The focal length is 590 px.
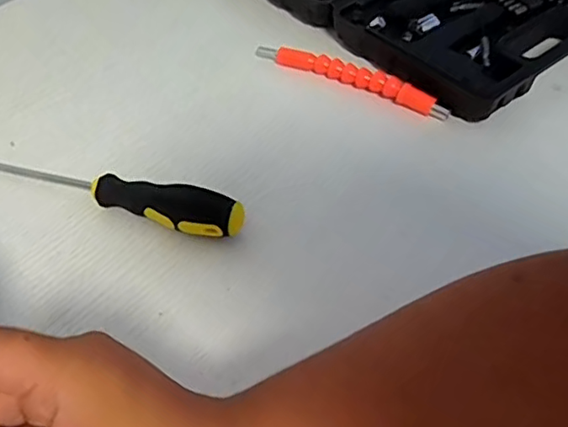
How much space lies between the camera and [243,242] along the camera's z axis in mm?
376

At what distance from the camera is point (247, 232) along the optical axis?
38.1 cm

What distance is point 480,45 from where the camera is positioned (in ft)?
1.592

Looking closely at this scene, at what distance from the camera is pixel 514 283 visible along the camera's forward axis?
0.261 m

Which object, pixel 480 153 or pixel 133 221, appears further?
pixel 480 153

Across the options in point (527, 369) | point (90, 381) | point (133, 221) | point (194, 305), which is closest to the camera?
point (90, 381)

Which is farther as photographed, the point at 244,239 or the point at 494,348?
the point at 244,239

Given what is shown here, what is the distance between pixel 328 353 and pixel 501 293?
0.262 feet

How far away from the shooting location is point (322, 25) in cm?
53.2

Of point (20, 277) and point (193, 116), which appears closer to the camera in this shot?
point (20, 277)

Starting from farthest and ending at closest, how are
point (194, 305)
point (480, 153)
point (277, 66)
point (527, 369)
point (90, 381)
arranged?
point (277, 66) → point (480, 153) → point (194, 305) → point (527, 369) → point (90, 381)

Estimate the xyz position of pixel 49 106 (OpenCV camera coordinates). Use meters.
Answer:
(-0.196, -0.089, 0.481)

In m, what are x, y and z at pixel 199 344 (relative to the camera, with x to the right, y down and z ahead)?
(-0.048, 0.075, 0.329)

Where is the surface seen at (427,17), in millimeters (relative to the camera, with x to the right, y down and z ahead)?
(123, -168, 510)

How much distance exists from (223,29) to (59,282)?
30.9 centimetres

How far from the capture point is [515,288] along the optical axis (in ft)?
0.847

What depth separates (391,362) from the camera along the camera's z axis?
0.247 meters

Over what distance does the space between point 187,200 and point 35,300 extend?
110mm

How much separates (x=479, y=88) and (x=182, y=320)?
0.282 metres

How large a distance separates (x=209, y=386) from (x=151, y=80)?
29.7 cm

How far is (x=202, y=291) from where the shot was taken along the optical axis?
35.3cm

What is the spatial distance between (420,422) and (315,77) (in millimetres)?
320

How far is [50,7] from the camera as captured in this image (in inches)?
22.90
